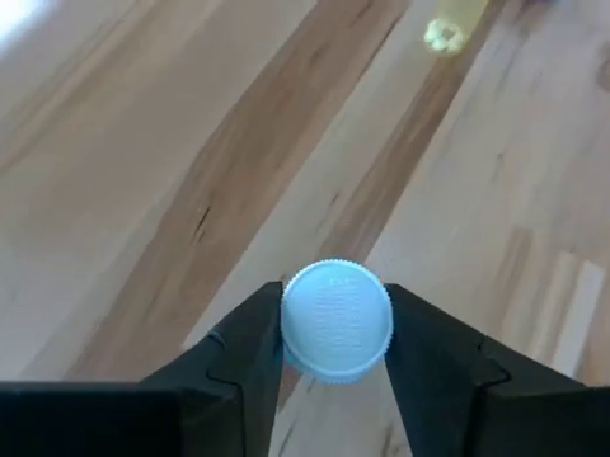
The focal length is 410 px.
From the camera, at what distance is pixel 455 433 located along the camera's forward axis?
6.7 centimetres

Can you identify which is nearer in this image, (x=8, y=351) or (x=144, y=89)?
(x=8, y=351)

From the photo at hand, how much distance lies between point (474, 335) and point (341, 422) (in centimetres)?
9.2

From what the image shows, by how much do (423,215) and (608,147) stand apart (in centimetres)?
9.8

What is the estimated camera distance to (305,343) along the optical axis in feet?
0.30

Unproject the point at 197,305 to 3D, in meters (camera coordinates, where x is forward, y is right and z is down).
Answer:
(0.164, -0.043, 0.031)

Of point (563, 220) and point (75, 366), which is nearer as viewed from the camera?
point (75, 366)

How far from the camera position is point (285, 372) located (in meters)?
0.16

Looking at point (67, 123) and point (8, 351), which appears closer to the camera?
point (8, 351)

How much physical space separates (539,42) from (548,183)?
8.4 cm

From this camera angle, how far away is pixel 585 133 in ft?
0.65

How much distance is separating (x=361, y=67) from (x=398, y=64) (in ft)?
0.06

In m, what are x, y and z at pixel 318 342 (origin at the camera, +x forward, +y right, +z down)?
(0.091, 0.003, 0.025)

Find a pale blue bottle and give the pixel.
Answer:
(336,321)

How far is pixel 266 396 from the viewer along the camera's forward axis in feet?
0.25

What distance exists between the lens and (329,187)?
0.604ft

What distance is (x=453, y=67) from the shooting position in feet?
0.69

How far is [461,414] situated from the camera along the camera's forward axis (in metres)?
0.07
